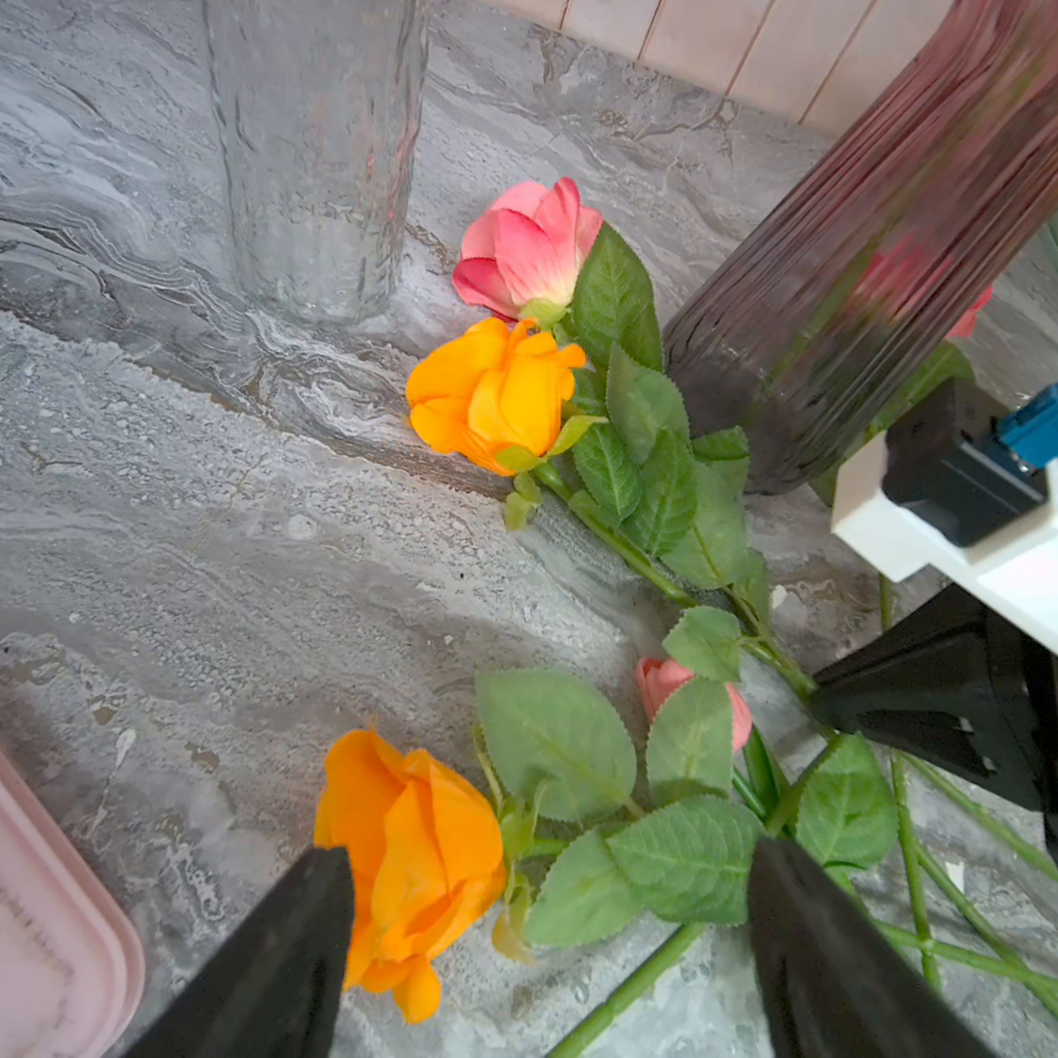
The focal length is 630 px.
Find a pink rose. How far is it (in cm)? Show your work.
Pixel: (525, 247)
Edges: (474, 222), (580, 266)
Size in the image = sqrt((580 - 474)^2 + (266 - 222)^2) = 115 px
Actual size: about 5.1 cm
Distance from the camera = focal length * actual size / size in the image = 630 * 5.1 / 115 = 27.9 cm
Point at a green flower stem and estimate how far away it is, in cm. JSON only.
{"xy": [632, 989], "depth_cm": 20.6}
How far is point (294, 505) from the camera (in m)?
0.247
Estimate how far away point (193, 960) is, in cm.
18.5
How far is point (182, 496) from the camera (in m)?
0.236
